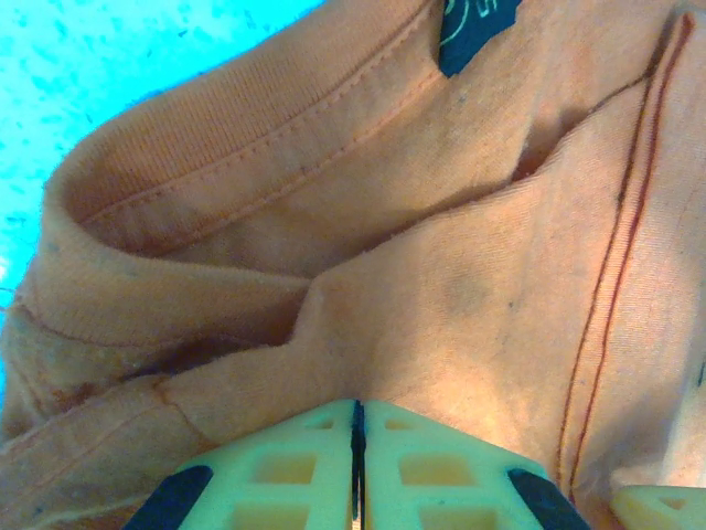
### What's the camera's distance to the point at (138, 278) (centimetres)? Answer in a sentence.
In camera coordinates, the point at (138, 278) has a depth of 6.3 cm.

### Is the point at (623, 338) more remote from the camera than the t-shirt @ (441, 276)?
yes

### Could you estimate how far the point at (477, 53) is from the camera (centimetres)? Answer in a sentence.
The range from the camera to the point at (477, 53) is 8.1 cm.

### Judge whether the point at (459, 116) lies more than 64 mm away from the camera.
yes

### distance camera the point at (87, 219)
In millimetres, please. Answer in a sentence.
In camera coordinates, the point at (87, 219) has a depth of 65 mm.

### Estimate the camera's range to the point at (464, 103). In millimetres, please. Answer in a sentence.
The depth of the point at (464, 103) is 82 mm.

